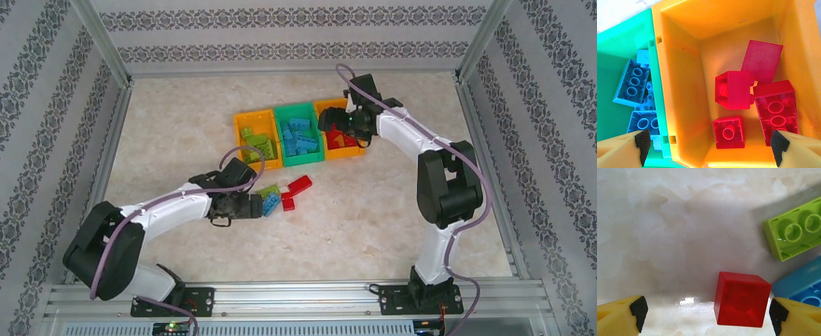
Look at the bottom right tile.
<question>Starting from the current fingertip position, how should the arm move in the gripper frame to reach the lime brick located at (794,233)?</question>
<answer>Right 0.063 m, then up 0.041 m, then forward 0.027 m</answer>
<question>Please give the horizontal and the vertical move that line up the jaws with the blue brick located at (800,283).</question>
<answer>Right 0.063 m, then up 0.012 m</answer>
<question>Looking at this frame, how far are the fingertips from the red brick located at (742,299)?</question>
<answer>Around 0.024 m</answer>
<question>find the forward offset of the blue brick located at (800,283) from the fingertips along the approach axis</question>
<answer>Around 0.006 m</answer>
